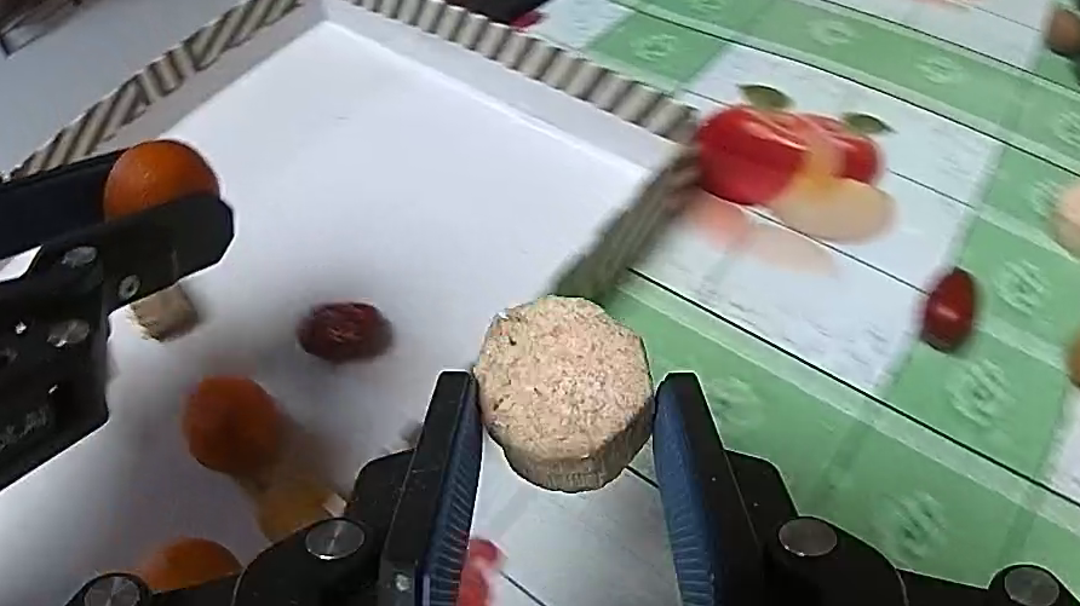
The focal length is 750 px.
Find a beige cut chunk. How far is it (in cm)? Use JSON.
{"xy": [563, 377], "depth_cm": 11.5}
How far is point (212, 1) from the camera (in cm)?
229.6
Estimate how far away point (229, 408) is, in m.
0.202
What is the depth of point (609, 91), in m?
0.276
